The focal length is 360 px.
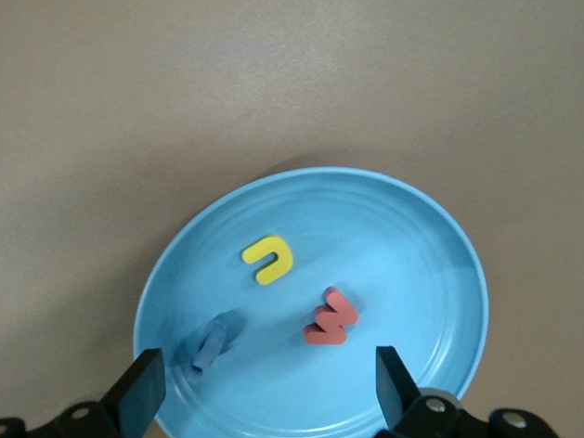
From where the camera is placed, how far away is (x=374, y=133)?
19.6cm

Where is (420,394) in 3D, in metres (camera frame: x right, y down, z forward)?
(0.041, 0.057, 0.115)

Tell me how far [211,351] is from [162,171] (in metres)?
0.10

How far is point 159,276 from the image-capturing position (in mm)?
178

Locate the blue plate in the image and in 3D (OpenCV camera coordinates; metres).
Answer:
(395, 239), at (0.060, 0.012, 0.206)

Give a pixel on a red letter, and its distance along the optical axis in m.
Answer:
(331, 317), 0.211 m

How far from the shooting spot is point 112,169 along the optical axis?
184mm

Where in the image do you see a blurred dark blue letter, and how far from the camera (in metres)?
[212,341], 0.194 metres

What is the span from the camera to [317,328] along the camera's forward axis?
0.21 meters

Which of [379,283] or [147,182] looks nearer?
[147,182]

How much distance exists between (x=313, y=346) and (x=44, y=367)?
15.7cm

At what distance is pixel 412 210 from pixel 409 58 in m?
0.08

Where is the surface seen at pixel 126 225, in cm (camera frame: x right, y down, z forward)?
(-8.8, 0.4, 19.2)

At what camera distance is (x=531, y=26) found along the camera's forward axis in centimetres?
19.2

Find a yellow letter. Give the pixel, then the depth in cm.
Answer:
(285, 257), 19.7 cm

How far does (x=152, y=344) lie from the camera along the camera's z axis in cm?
19.0

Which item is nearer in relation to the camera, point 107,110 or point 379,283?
point 107,110

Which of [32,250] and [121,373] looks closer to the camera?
[32,250]

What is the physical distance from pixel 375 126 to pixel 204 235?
108mm

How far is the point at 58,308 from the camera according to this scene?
0.20 metres

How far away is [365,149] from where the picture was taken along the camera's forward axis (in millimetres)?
198
